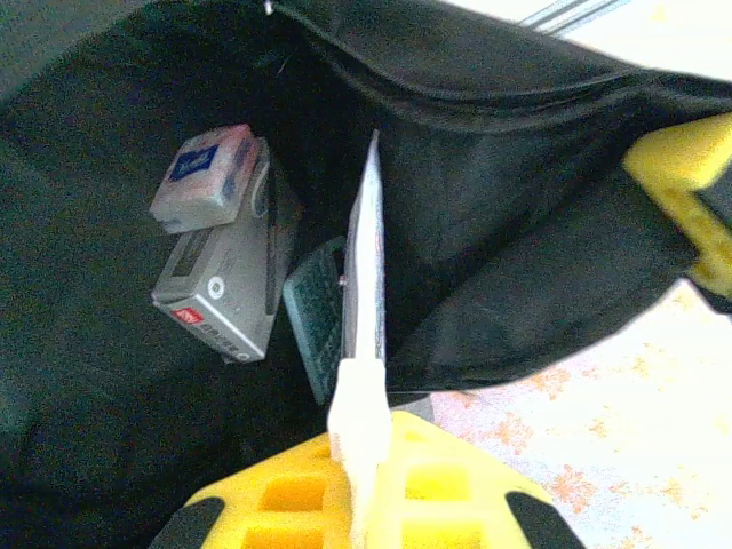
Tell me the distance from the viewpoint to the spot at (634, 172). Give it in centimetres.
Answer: 17.1 cm
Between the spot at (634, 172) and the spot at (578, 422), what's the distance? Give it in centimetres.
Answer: 49.4 cm
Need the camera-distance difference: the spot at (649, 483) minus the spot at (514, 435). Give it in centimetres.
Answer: -9.1 cm
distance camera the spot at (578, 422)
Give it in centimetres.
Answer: 57.3 cm
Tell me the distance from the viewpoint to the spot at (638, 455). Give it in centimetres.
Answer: 53.2 cm
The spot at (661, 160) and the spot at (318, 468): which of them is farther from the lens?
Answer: The spot at (661, 160)
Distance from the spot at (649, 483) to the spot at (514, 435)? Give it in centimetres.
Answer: 16.0 cm
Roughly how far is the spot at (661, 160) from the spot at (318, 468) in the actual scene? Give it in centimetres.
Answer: 16.3 cm
